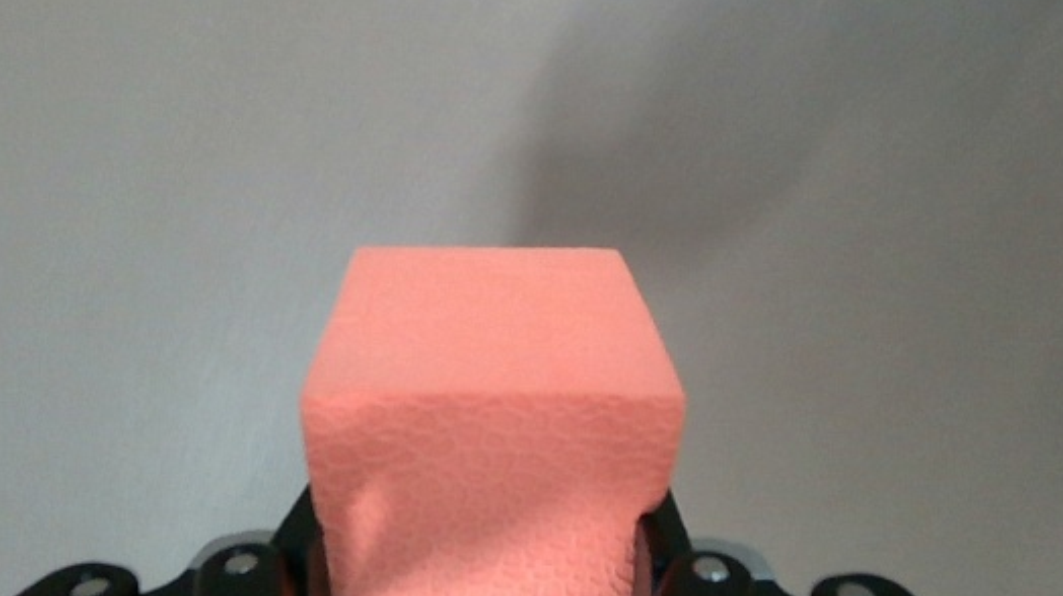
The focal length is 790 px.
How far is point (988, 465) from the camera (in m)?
0.278
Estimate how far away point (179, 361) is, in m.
0.276
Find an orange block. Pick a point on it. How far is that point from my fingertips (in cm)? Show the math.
Where the fingertips would meet: at (492, 520), depth ≈ 16.4 cm
Orange block: at (491, 398), depth ≈ 11.9 cm
Forward = object depth - fingertip depth = 11.9 - 16.4 = -4.5 cm
Right of the fingertips ≈ 0.3 cm
Down from the fingertips ≈ -3.6 cm
Total distance = √(forward² + right² + down²) = √((-4.5)² + 0.3² + (-3.6)²) = 5.8 cm
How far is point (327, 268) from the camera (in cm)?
27.1
